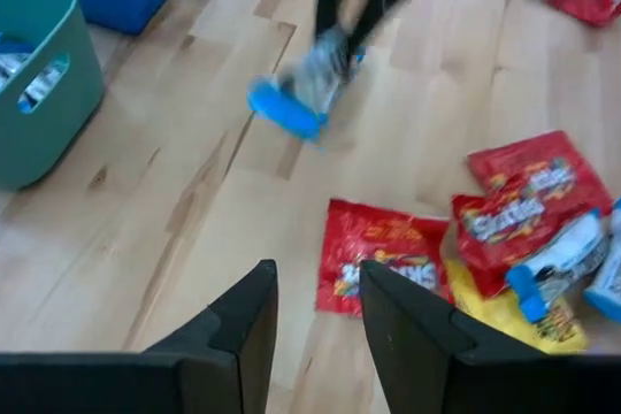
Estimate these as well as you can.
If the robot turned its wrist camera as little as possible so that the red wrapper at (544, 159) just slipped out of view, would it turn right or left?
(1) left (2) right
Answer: 1
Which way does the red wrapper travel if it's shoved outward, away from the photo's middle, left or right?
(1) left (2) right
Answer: 2
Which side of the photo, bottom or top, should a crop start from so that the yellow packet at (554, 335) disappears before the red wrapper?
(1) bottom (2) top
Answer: 1
